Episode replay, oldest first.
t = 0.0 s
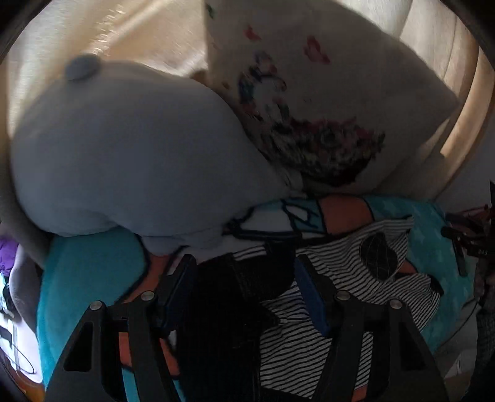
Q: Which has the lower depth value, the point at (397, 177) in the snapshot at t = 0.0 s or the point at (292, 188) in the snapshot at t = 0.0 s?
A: point at (292, 188) in the snapshot at t = 0.0 s
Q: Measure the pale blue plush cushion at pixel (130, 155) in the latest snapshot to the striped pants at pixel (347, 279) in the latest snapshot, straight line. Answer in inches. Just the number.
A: 11.3
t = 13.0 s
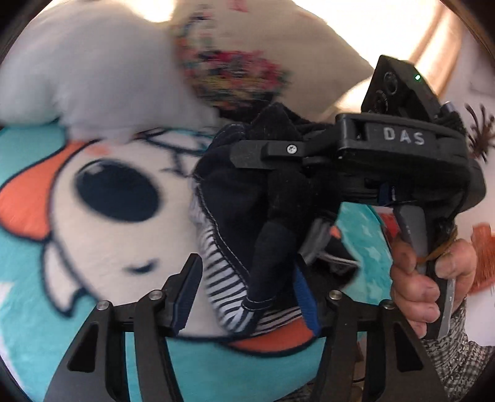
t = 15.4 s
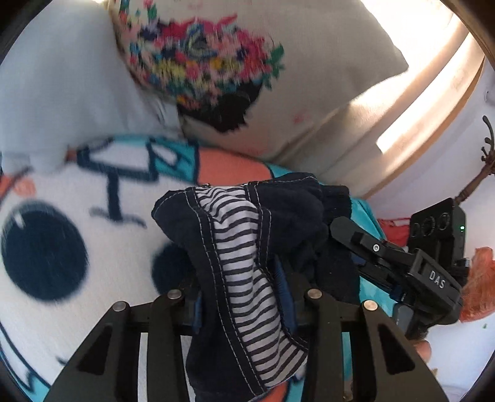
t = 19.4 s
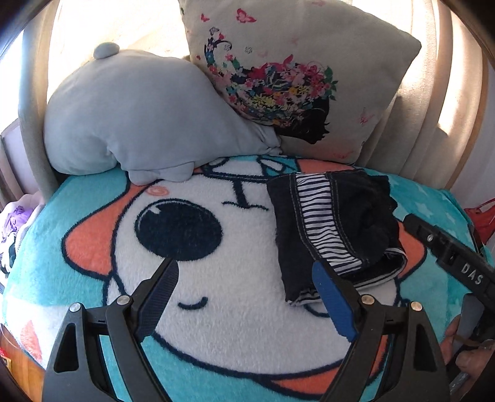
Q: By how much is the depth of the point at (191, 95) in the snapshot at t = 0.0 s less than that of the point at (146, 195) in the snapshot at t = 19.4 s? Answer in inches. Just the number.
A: 3.2
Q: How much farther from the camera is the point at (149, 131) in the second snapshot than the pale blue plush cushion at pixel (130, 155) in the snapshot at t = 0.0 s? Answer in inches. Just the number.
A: 4.4
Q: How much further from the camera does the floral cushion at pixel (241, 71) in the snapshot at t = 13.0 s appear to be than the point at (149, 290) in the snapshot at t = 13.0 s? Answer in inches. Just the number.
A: 3.7
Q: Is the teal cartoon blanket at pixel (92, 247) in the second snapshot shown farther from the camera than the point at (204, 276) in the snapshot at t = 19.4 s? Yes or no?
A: No
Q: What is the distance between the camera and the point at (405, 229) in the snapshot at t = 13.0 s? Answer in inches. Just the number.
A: 3.4
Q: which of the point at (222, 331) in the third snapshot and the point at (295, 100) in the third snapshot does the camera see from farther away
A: point at (295, 100) in the third snapshot
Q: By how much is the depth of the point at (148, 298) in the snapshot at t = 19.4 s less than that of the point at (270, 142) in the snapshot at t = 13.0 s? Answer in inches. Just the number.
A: 1.0
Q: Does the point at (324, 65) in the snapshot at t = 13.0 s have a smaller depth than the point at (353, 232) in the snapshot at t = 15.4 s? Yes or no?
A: No
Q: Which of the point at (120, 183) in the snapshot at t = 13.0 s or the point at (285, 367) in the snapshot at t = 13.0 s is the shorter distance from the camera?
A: point at (285, 367) in the snapshot at t = 13.0 s
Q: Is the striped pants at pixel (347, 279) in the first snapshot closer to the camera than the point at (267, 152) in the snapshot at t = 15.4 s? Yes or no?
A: Yes
